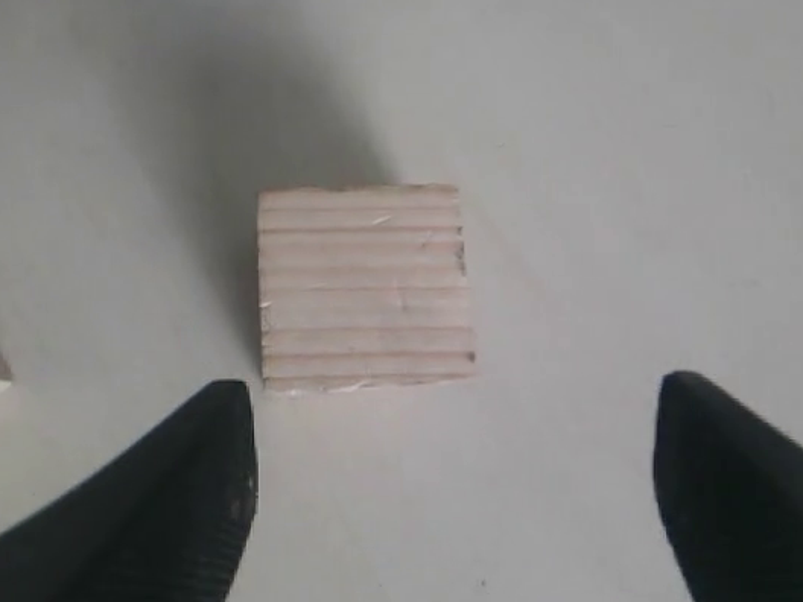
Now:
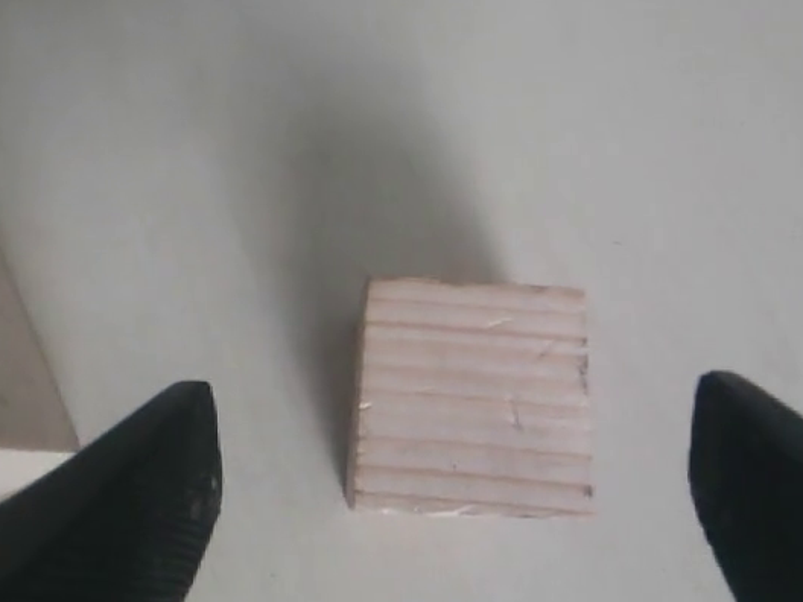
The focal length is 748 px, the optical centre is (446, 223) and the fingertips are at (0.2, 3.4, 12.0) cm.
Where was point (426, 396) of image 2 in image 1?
[321, 290]
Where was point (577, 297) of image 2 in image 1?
[450, 192]
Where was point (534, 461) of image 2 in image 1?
[422, 336]
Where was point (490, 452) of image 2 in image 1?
[382, 333]
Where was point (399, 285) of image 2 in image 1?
[286, 195]
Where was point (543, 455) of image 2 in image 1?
[429, 330]
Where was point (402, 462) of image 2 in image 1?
[304, 350]
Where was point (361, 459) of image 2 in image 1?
[266, 351]
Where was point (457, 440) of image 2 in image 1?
[352, 326]
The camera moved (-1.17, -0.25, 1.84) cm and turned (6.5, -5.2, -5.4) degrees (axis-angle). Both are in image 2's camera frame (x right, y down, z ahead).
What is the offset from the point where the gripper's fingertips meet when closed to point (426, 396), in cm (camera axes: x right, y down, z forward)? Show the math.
Same point in image 1: (321, 290)
Lens distortion: small
Corrected for the turn = (321, 290) rotated by (-6.5, 5.2, 5.4) degrees = (379, 366)
Parallax in x = 379 - 426 = -47 px
Pixels from centre = 379 - 446 = -67 px
Depth = (focal length × move right - pixels from centre × move ahead) / parallax = (748 × (-1.17) - (-67) × 1.84) / (-47) = (-875.16 - (-123.28)) / (-47) = -751.88 / (-47) = 16.0 cm
Right of the camera = (x - centre x) × depth / focal length = (426 - 446) × 16.0 / 748 = -0.4 cm
Down from the camera = (y - centre y) × depth / focal length = (396 - 223) × 16.0 / 748 = 3.7 cm
Offset = (right, down, depth) - fingertips = (-0.4, 3.7, 16.0) - (0.2, 3.4, 12.0) = (-0.6, 0.3, 4.0) cm
If I closed now, would that point be between the fingertips? no
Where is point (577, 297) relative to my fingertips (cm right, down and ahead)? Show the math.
Same point in image 1: (450, 192)
Lens distortion: small
Corrected for the turn = (450, 192) rotated by (-6.5, 5.2, 5.4) degrees = (517, 281)
Parallax in x = 517 - 577 = -60 px
Pixels from centre = 517 - 446 = 71 px
Depth = (focal length × move right - pixels from centre × move ahead) / parallax = (748 × (-1.17) - 71 × 1.84) / (-60) = (-875.16 - 130.64) / (-60) = -1005.8 / (-60) = 16.8 cm
Right of the camera = (x - centre x) × depth / focal length = (577 - 446) × 16.8 / 748 = 2.9 cm
Down from the camera = (y - centre y) × depth / focal length = (297 - 223) × 16.8 / 748 = 1.7 cm
Offset = (right, down, depth) - fingertips = (2.9, 1.7, 16.8) - (0.2, 3.4, 12.0) = (2.7, -1.7, 4.8) cm
If I closed now, would that point be between the fingertips? no
